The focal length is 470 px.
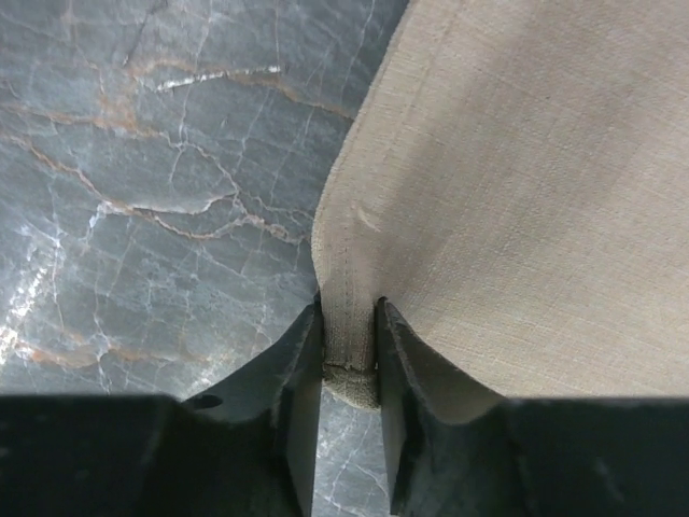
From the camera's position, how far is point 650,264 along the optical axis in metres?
0.143

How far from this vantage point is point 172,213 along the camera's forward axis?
137mm

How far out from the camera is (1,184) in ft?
0.437

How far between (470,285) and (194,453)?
4.55 inches

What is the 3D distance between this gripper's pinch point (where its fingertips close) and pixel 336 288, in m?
0.012

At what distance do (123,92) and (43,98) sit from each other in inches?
0.83

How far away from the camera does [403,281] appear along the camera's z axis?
146 mm

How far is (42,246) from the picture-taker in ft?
0.466

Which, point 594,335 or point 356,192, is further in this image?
point 594,335

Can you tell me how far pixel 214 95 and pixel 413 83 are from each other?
0.170 feet

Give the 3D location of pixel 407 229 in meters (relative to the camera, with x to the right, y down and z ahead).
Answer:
(0.019, -0.008, 0.138)

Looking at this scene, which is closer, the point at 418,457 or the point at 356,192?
the point at 418,457

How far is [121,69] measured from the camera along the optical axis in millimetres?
119

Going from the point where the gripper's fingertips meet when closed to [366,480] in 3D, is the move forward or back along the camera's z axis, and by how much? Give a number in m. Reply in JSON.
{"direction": "forward", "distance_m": 0.042}

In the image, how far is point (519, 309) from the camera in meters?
0.151

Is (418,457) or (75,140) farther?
(75,140)

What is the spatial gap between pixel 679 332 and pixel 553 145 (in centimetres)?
8.5

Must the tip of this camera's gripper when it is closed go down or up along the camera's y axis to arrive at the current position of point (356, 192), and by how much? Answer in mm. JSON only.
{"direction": "up", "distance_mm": 36}

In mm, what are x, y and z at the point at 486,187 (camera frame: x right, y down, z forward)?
(41, -20, 132)

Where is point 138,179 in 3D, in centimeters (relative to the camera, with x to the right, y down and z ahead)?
(-5.8, -2.2, 13.3)

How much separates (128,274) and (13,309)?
0.139 feet

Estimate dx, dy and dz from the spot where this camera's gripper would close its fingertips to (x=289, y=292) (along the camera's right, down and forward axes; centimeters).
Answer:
(-2.0, -0.6, 0.0)

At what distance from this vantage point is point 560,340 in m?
0.157

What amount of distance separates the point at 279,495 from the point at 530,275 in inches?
4.10

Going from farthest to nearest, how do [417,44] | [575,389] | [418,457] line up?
[575,389] → [417,44] → [418,457]

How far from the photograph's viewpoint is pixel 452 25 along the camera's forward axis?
0.372 feet

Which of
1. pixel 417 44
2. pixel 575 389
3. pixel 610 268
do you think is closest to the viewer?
pixel 417 44
